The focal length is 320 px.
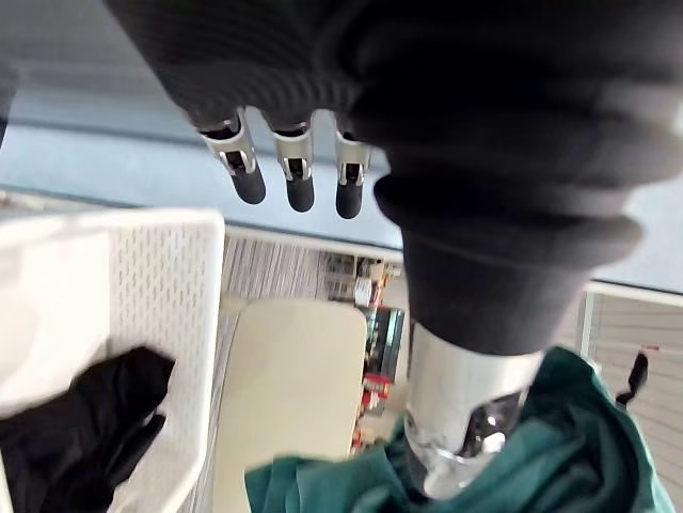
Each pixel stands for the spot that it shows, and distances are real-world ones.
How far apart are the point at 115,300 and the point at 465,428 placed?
0.47 m

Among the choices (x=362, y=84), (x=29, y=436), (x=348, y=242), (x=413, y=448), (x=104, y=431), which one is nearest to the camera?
(x=362, y=84)

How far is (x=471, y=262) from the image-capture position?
0.06 meters

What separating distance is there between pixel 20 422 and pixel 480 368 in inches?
17.21

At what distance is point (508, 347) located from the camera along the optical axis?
68mm

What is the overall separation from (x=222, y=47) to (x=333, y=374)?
1.563 feet

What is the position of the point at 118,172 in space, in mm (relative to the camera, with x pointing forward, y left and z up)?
(535, 377, 158)

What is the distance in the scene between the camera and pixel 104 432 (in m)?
0.38

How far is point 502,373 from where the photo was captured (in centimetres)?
7.2

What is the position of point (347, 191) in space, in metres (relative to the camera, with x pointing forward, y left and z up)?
(0.182, 0.000, 0.043)

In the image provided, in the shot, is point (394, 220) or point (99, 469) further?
point (99, 469)

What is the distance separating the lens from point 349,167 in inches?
6.45

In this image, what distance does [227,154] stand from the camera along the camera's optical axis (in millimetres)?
143

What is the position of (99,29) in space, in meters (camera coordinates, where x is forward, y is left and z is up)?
(0.245, 0.190, 0.183)

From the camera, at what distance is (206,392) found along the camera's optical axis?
43.4 centimetres

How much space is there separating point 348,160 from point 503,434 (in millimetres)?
128

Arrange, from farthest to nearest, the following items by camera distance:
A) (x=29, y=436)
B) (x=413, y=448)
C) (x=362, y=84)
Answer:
(x=29, y=436) > (x=413, y=448) > (x=362, y=84)

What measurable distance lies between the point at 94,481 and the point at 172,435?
9.6 cm

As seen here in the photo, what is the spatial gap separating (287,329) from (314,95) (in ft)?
1.35

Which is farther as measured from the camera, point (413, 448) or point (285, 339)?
point (285, 339)

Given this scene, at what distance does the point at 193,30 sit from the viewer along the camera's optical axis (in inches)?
2.17

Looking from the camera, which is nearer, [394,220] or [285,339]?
[394,220]

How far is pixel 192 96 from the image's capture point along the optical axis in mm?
79
